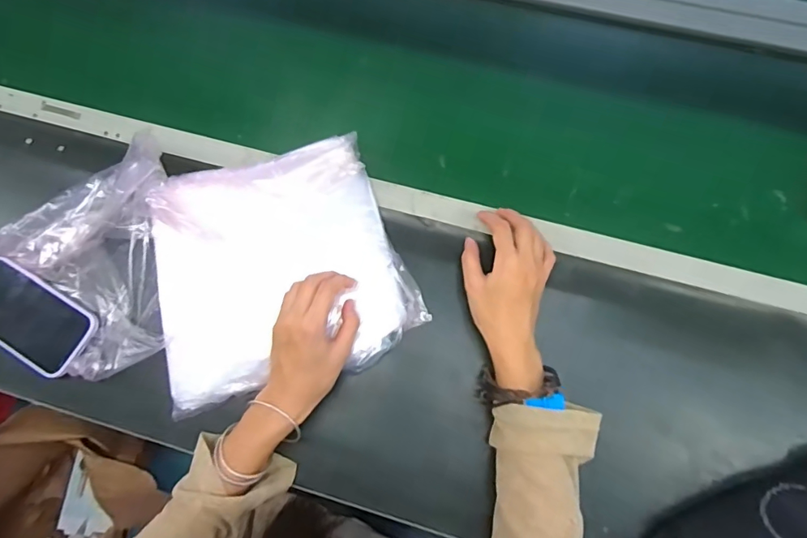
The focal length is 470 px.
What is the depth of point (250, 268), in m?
0.49
